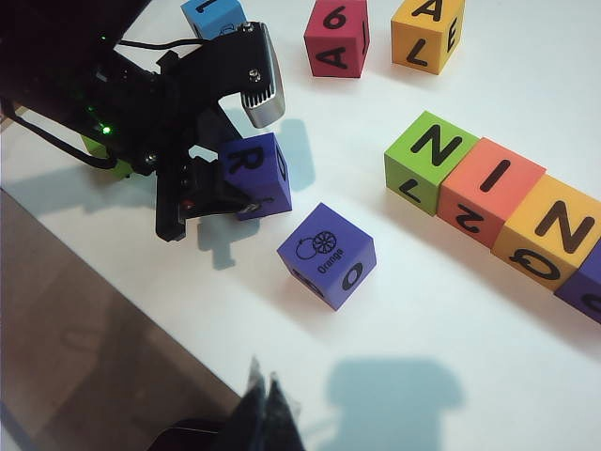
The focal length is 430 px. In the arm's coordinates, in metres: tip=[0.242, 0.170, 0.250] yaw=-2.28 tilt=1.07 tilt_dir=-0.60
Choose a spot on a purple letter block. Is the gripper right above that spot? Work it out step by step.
Purple letter block: at (265, 179)
Going straight down, the gripper lands at: (358, 442)
Offset right in the picture: about -0.063 m
Offset up in the picture: about 0.183 m
Picture right, in the arm's axes = (cos(yaw), sin(yaw)) = (cos(-2.28), sin(-2.28)) = (-0.651, -0.759)
Picture up, in the arm's axes = (-sin(yaw), cos(yaw)) = (0.759, -0.651)
Move = offset right * picture right + offset up * picture up = -0.063 * (-0.651, -0.759) + 0.183 * (0.759, -0.651) = (0.180, -0.071) m
New position = tip + move = (0.242, 0.170) + (0.180, -0.071) = (0.422, 0.099) m
Distance to move = sqrt(0.180^2 + (-0.071)^2) = 0.193 m
Lined up (within 0.02 m)? 0.193 >= 0.02, so no
